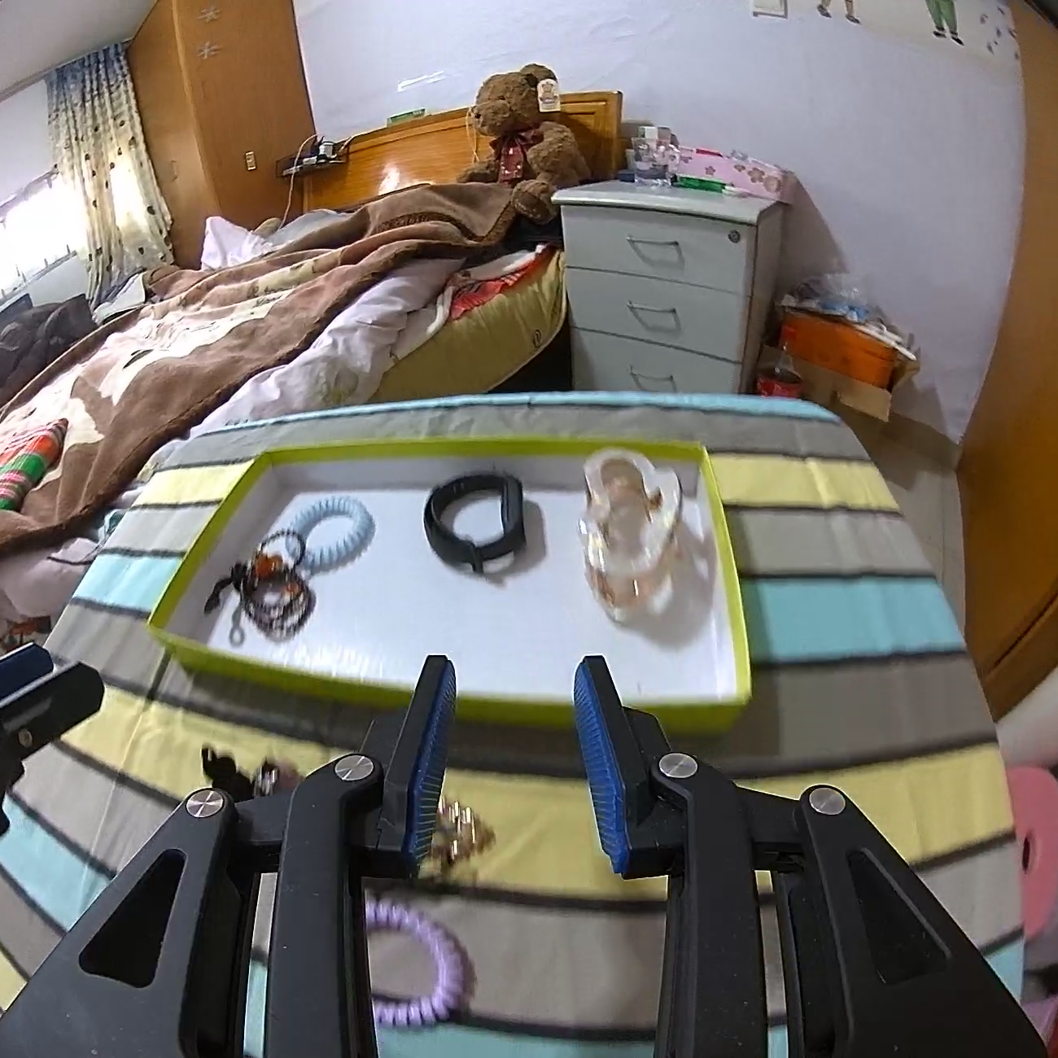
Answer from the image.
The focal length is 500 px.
(1) depth from camera for the tray
Solution: 22.4 cm
(2) Measure the width of the black strap from the image.
Solution: 5.1 cm
